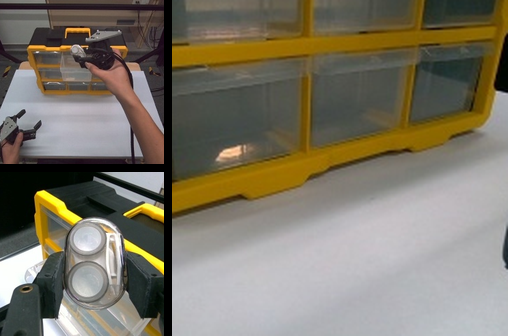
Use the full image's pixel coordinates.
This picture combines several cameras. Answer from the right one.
Comparing point x=176, y=63 with point x=296, y=69, the object at greater depth is point x=296, y=69.
Point x=176, y=112 appears at a camera distance of 24.5 centimetres.
Point x=269, y=28 sits 26.5 centimetres from the camera.
The distance between the lens and point x=460, y=158 is 40.4 centimetres.
The photo places point x=289, y=67 at a depth of 27.9 centimetres.
The camera is separated from point x=274, y=203 by 29.6 centimetres.
